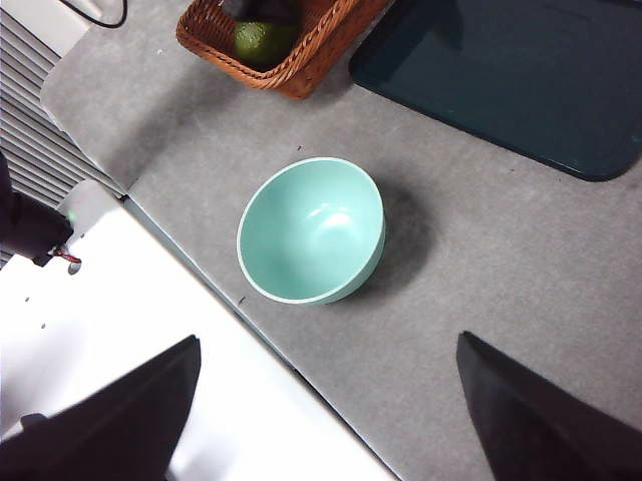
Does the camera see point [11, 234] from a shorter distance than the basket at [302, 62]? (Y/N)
N.
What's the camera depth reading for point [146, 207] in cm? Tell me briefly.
Estimated at 49.5 centimetres.
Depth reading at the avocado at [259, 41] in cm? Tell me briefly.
Estimated at 45.7 centimetres.
